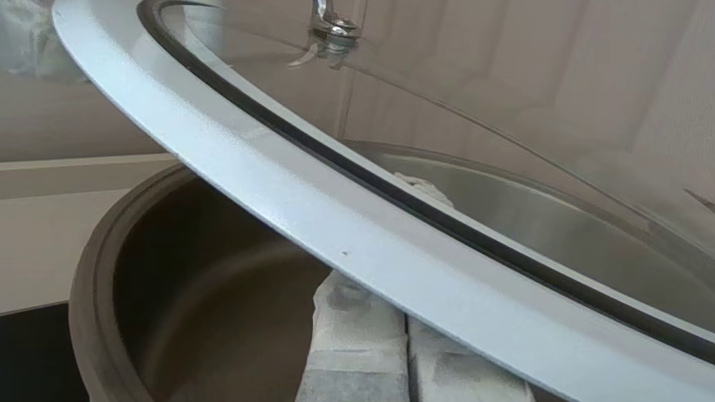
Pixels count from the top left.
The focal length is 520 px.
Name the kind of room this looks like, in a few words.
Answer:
A kitchen
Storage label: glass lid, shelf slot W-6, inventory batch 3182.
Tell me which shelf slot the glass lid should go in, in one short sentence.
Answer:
The glass lid should go in shelf slot W-6.
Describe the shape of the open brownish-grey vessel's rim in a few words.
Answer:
Round and curved
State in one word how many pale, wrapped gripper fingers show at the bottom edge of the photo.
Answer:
Two
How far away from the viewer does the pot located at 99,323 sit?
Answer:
~17.5cm
